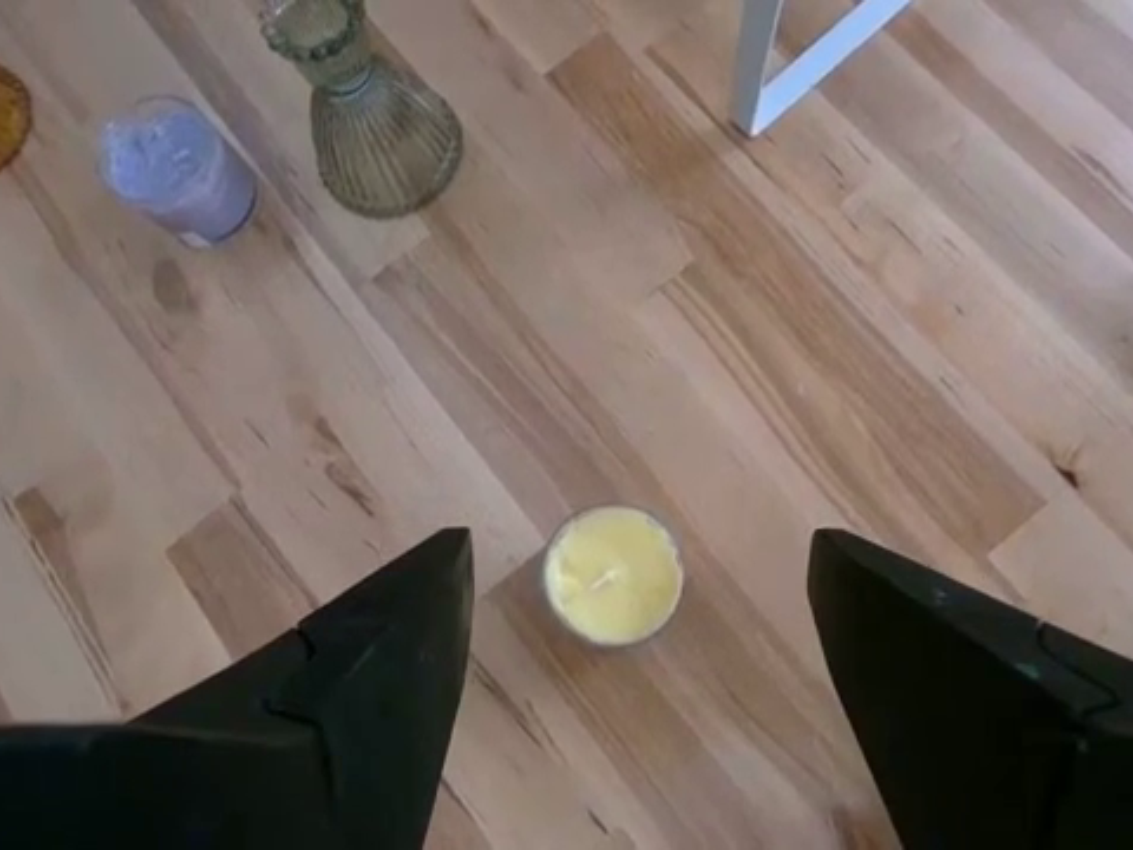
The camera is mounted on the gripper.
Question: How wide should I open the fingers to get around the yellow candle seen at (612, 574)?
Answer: roughly 5.0cm

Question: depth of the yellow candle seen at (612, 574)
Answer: 27.7cm from the camera.

